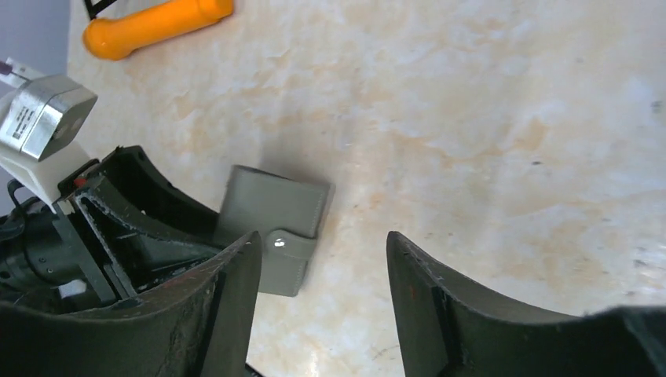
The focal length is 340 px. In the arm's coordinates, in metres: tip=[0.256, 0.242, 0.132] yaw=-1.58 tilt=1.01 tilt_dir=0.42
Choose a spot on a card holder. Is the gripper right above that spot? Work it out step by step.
Card holder: pixel (275, 208)
Where the gripper would land: (415, 220)
Offset right in the picture ≈ -0.098 m
Offset up in the picture ≈ 0.008 m
Picture right, in the arm's axes = (cos(yaw), sin(yaw)) = (cos(-1.58), sin(-1.58)) = (-0.009, -1.000)
Picture up, in the arm's axes = (-sin(yaw), cos(yaw)) = (1.000, -0.009)
Move = offset right × picture right + offset up × picture up = -0.098 × (-0.009, -1.000) + 0.008 × (1.000, -0.009) = (0.009, 0.098) m
Target = tip + move = (0.256, 0.242) + (0.009, 0.098) = (0.265, 0.340) m
Distance to move = √(0.009² + 0.098²) = 0.098 m
Lined up (within 0.02 m)? 0.098 ≥ 0.02, so no
